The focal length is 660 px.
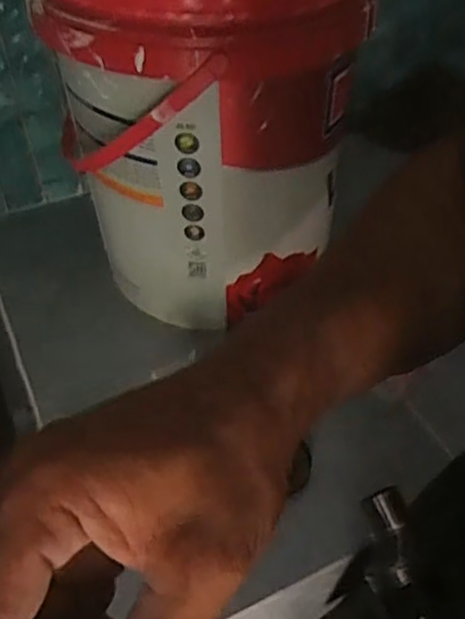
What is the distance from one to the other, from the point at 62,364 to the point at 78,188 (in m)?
0.281

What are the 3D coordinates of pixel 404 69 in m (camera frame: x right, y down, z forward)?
(0.267, -0.373, 1.005)

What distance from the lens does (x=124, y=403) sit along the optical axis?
0.755 feet

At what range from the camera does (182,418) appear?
218mm

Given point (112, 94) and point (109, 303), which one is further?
point (109, 303)

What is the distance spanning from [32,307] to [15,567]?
1.890 feet

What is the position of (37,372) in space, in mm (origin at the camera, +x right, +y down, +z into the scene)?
(-206, 67, 721)

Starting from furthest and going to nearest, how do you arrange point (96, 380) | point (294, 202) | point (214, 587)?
point (96, 380) → point (294, 202) → point (214, 587)

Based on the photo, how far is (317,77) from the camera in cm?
55.8

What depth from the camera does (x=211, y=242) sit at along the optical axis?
2.121ft

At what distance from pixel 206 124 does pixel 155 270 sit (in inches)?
8.03

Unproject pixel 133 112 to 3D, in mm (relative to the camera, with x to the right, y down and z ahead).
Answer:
(-82, -164, 556)

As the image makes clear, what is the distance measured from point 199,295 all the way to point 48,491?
1.668 feet

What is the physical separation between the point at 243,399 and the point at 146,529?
51 mm

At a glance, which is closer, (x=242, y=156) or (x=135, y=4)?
(x=135, y=4)

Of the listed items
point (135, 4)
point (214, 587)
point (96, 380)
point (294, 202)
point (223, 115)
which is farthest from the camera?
point (96, 380)

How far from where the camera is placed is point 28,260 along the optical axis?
80.8 cm

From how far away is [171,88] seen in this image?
1.694 ft

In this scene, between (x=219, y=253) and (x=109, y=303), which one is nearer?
(x=219, y=253)

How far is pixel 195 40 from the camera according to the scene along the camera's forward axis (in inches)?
19.05

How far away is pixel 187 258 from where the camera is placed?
0.661 meters

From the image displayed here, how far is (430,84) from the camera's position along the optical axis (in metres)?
1.050

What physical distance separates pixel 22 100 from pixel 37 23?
261mm
